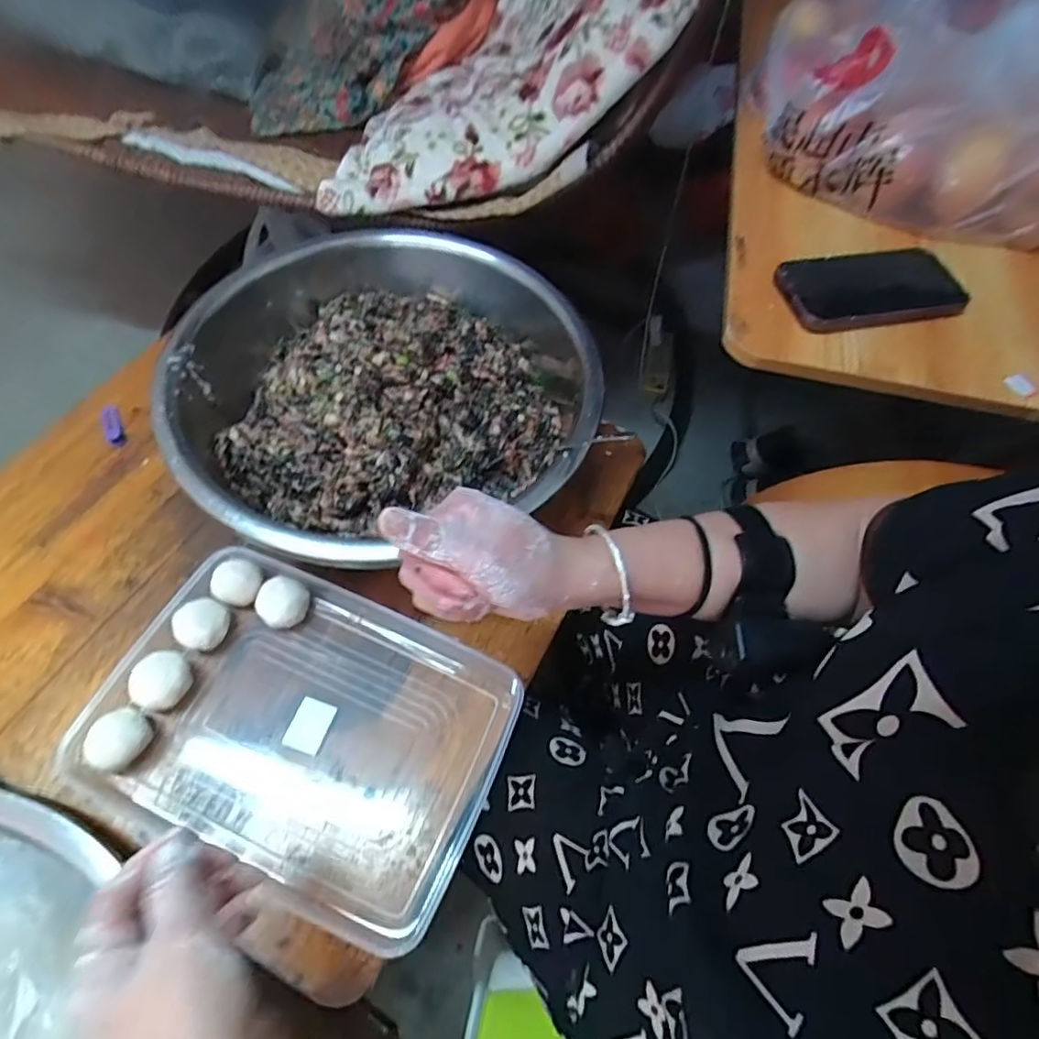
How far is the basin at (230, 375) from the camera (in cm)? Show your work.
Endpoints: (151, 398), (603, 398)
Actual size ≈ 44.4 cm
Size in the image = 603 − 151 = 452 px
Focal length ≈ 600 px
Distance from the camera = focal length × actual size ÷ size in the image = 600 × 44.4 ÷ 452 = 58.9 cm
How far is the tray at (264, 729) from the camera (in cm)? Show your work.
Endpoints: (115, 666), (469, 841)
Actual size ≈ 32.1 cm
Size in the image = √((469 − 115)² + (841 − 666)²) = 395 px
Distance from the camera = focal length × actual size ÷ size in the image = 600 × 32.1 ÷ 395 = 48.8 cm
